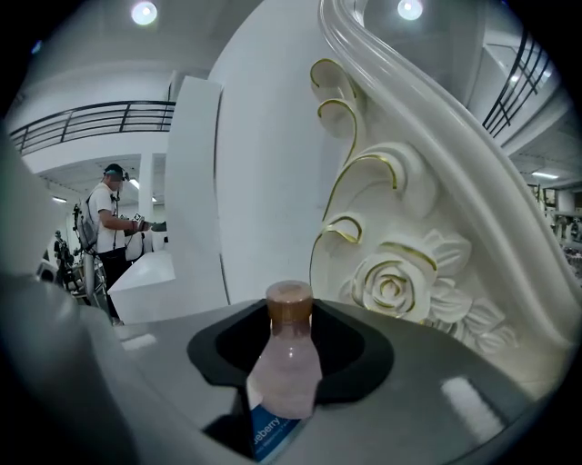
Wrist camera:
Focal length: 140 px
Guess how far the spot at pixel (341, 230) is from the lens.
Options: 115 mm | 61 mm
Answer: 115 mm
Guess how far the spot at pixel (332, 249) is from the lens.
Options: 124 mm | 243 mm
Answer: 124 mm
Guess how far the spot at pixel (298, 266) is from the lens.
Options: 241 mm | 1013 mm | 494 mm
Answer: 241 mm
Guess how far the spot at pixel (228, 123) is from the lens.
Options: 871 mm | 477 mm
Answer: 477 mm
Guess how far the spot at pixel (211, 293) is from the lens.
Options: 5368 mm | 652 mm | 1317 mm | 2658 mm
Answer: 652 mm
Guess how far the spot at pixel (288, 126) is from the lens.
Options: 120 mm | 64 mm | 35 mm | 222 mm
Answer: 222 mm
